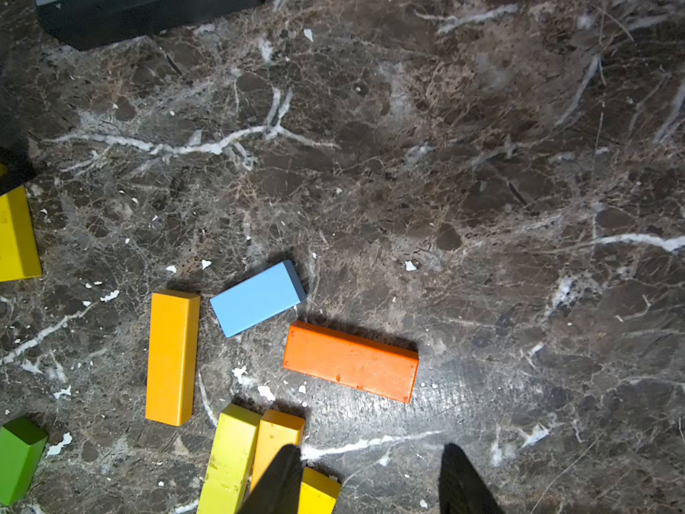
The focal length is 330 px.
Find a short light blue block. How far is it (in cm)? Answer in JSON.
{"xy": [271, 292], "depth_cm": 21.9}
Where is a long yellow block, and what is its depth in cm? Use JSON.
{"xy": [173, 331], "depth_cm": 23.3}
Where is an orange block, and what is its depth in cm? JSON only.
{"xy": [369, 366], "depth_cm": 21.5}
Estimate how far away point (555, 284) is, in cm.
20.7
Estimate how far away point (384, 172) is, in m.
0.216
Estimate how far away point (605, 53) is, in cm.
19.1
